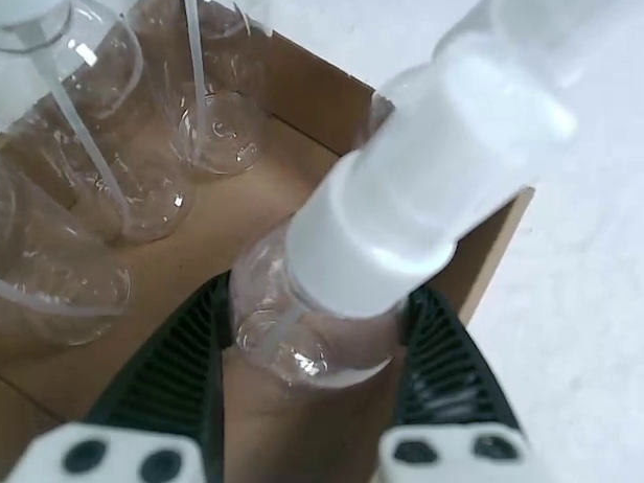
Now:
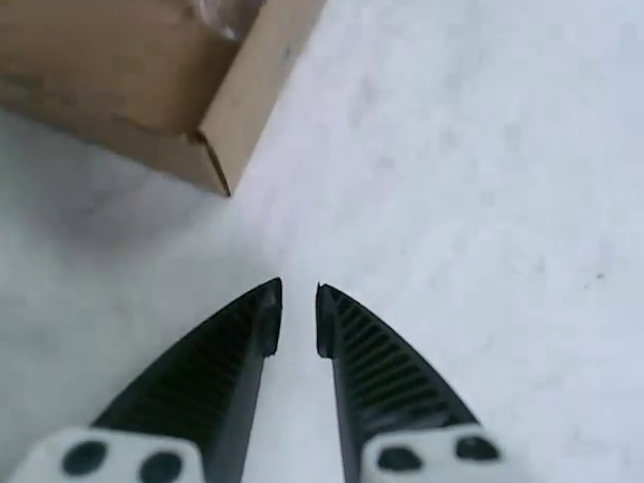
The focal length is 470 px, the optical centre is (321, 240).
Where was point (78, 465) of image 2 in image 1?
on the gripper
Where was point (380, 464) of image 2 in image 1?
on the gripper
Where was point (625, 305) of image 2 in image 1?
out of view
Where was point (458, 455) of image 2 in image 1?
on the gripper
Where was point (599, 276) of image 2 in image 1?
out of view
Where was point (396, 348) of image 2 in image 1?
on the gripper
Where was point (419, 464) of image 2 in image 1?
on the gripper
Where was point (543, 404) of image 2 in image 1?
out of view
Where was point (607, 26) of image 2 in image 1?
out of view
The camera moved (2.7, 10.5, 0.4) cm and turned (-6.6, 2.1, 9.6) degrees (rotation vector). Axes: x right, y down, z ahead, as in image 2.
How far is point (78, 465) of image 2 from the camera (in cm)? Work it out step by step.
Same point in image 1: it moves with the camera, so can't triangulate
Estimated depth ~ 7.0 cm
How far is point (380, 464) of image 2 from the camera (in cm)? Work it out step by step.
Same point in image 1: it moves with the camera, so can't triangulate
Estimated depth ~ 7.5 cm
